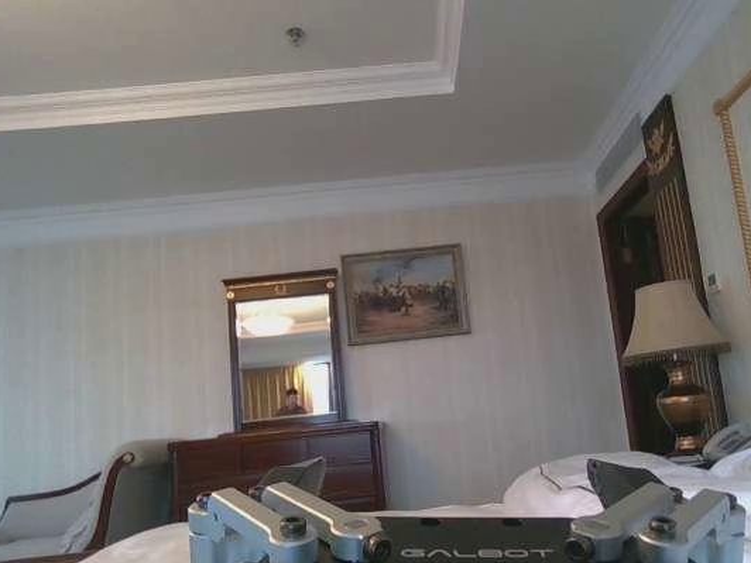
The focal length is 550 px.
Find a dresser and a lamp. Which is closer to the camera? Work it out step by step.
Dresser: pixel (235, 459), depth ≈ 286.1 cm
Lamp: pixel (671, 325), depth ≈ 212.5 cm
Depths: 212.5 < 286.1
Closer: lamp
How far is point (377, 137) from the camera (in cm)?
302.3
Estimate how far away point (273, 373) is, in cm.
333.4
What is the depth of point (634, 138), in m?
2.87
